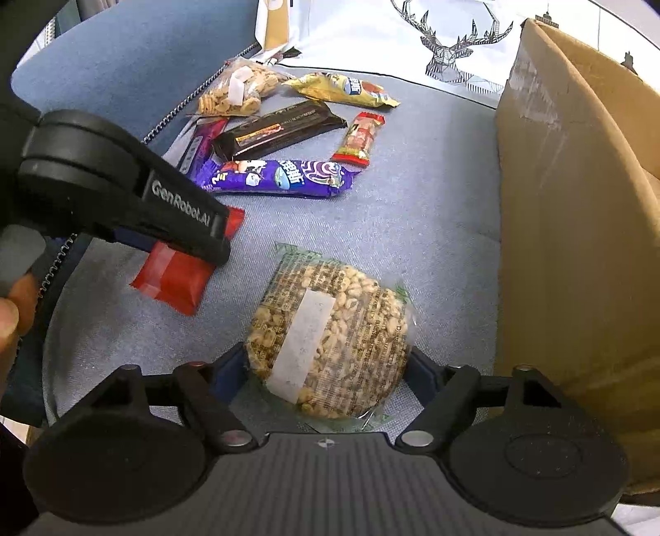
The image puts the spot at (427, 241) at a depth of 20.0 centimeters.
Given the spot at (281, 379) and the spot at (451, 154), the farther one from the lens is the spot at (451, 154).
With the spot at (202, 414) set to zero depth, the spot at (562, 103) sits at 4.7 centimeters.
The camera is separated from the spot at (284, 426) by 14.3 centimeters.
The depth of the spot at (276, 365) is 11.4 centimeters.
The 3D distance between the spot at (202, 414) and the spot at (451, 154) comes to 26.6 centimeters.
